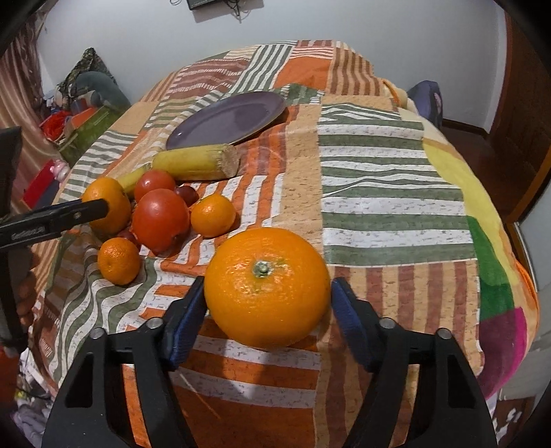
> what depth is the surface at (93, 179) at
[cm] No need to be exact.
Roughly 32 cm.
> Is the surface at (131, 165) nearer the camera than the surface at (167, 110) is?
yes
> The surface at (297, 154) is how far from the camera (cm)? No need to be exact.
It's 21 cm away.
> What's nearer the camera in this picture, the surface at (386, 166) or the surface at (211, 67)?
The closer one is the surface at (386, 166).
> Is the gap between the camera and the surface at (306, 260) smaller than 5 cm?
no
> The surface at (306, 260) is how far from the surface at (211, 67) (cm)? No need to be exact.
About 58 cm apart.
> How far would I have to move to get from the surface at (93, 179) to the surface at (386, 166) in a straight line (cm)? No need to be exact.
Best guess: 49 cm.
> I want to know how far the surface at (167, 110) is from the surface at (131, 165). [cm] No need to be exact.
Roughly 18 cm in a straight line.
